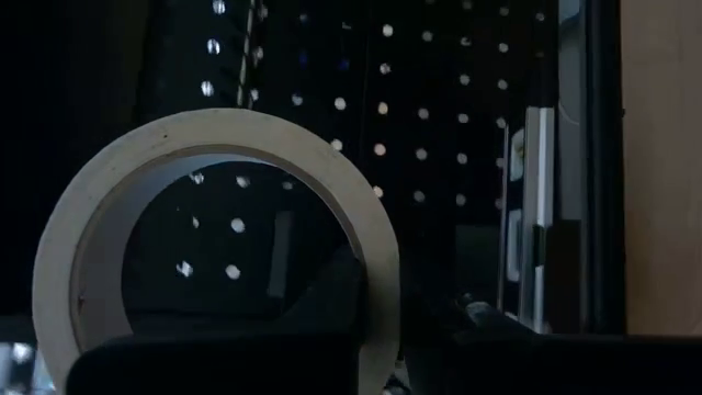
From the viewpoint of this shot, is the point at (491, 326) under 8 cm away? Yep.
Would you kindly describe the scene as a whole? A pale, ring-shaped roll that looks like tape stands upright in the foreground, with dark gripper parts along the bottom edge. Behind it is a dark area with rows of light spots, and a tan panel runs down the right side. The scene is dimly lit.
Distance of the roll seen at (221, 247) from the lens? Use cm. 24.3 cm.
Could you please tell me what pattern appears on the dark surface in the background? Rows of light dots
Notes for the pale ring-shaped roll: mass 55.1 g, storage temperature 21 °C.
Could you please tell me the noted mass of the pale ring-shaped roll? 55.1 g
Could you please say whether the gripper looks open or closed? Open, with a gap between the fingers
